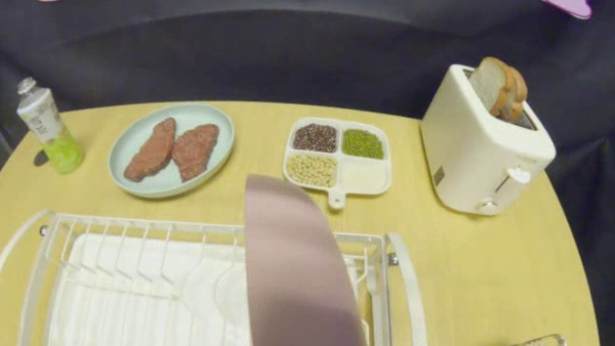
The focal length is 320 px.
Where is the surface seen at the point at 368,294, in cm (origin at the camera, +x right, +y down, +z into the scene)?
(6.7, 15.5, 32.3)

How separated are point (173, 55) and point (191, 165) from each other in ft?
0.930

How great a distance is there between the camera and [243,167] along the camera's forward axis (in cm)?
46.6

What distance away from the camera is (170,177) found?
44.2 cm

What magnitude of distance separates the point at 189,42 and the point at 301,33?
0.201 meters

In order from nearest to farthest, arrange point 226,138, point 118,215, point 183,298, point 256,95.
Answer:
point 183,298 < point 118,215 < point 226,138 < point 256,95

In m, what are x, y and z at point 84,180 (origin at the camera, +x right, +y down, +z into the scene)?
(-0.377, -0.013, 0.433)

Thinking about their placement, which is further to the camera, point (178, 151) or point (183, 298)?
point (178, 151)

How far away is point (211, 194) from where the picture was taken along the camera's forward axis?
0.423m

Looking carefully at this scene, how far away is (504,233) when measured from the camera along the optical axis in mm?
422

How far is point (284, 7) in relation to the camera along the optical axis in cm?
46.3

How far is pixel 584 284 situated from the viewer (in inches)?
14.06

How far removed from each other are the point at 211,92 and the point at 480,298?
24.90 inches

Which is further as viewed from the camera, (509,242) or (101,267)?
(509,242)

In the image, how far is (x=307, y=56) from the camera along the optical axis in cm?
55.0

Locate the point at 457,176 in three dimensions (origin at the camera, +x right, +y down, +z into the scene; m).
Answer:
(0.200, -0.002, 0.392)

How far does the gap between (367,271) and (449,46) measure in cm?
48.7

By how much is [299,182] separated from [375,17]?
0.355m

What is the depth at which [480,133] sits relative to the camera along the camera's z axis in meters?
0.339

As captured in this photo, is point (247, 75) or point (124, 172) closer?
point (124, 172)

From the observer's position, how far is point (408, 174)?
48.8cm

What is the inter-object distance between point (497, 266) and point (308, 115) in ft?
1.421

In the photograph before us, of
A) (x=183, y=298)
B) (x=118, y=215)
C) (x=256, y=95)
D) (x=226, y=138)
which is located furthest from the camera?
(x=256, y=95)
